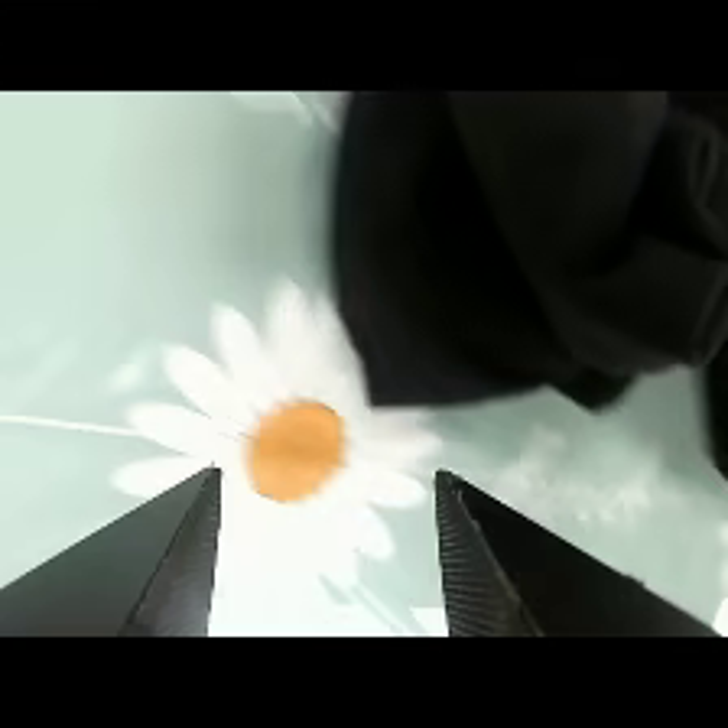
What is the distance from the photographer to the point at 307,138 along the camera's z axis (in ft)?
0.837

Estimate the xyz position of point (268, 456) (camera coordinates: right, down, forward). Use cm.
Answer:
(-2.5, 2.8, 27.2)

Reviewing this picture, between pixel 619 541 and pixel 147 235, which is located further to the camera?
pixel 619 541

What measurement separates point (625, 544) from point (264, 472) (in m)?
0.194

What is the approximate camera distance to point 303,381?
272mm

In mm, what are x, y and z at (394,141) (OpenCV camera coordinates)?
(19, -81, 269)

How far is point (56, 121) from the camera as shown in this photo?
0.220 meters

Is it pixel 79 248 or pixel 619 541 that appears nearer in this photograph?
pixel 79 248

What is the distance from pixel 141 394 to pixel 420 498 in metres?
0.120

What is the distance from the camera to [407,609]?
0.316 metres

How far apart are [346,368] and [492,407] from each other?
0.233 feet

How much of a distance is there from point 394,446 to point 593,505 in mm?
114

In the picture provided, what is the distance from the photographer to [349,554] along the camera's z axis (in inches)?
11.70

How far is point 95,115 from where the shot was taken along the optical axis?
0.736 feet

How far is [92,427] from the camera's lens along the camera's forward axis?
0.242m

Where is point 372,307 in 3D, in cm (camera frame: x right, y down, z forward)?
(1.2, -2.5, 27.8)

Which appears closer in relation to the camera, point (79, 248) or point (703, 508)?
point (79, 248)

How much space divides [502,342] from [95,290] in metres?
0.154

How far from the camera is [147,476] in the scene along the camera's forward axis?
9.99 inches

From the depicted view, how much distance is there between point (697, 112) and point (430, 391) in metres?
0.164

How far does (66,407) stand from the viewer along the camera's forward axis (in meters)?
0.237
